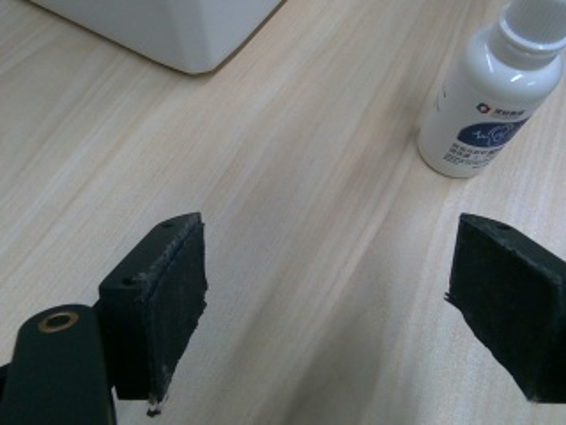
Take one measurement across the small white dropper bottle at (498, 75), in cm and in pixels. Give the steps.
Real size: about 2.8 cm
Opposite edges: (466, 49), (537, 107)
Size in the image = sqrt((537 - 466)^2 + (107 - 49)^2) = 92 px
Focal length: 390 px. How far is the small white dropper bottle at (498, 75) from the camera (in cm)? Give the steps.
Distance from the camera = focal length * real size / size in the image = 390 * 2.8 / 92 = 11.9 cm
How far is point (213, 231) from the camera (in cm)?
14.8
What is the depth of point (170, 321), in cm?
7.3
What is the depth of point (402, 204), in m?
0.15
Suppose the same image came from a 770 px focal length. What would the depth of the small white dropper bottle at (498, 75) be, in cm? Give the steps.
Distance from the camera = focal length * real size / size in the image = 770 * 2.8 / 92 = 23.4 cm
